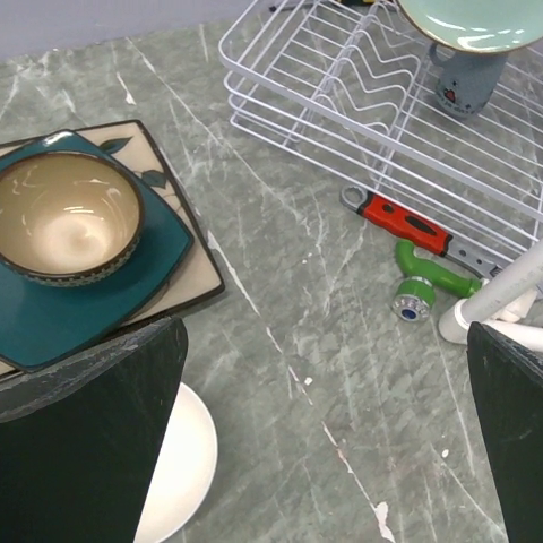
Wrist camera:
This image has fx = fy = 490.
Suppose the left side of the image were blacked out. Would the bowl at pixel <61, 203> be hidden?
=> yes
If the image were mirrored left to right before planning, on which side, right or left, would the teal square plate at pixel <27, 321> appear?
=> right
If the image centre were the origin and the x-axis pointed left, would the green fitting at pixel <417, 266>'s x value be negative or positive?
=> negative
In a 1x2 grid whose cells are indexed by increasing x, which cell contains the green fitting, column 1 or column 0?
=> column 1
